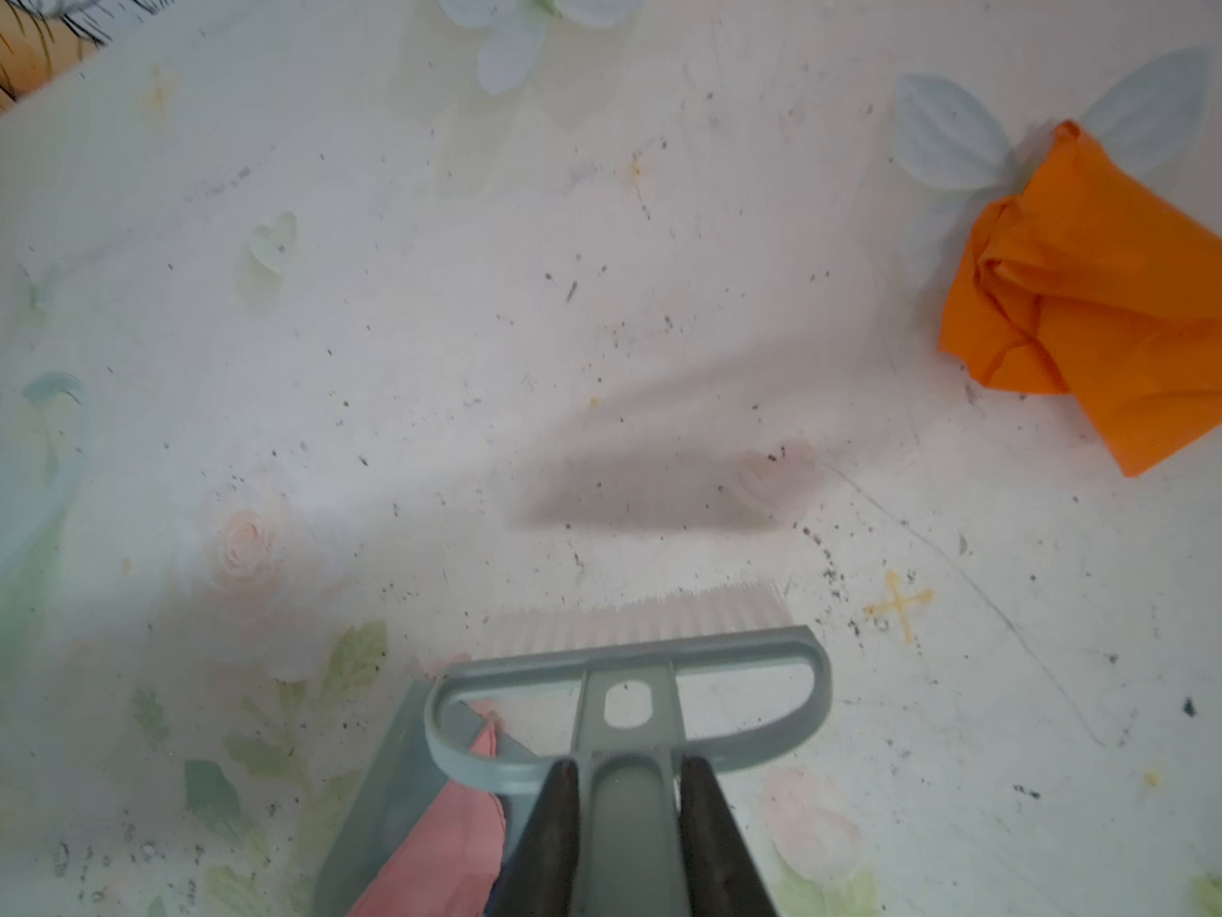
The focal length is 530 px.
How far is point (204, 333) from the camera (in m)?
0.305
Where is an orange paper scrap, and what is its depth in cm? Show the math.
Location: (1104, 303)
Opposite edges: (1076, 397), (1199, 224)
Apparent span = sqrt((1199 - 1076)**2 + (397 - 224)**2) = 212 px
Actual span ~ 7.3 cm
Distance = focal length * actual span / apparent span = 530 * 7.3 / 212 = 18.2 cm
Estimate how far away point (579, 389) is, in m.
0.245
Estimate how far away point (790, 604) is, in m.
0.217
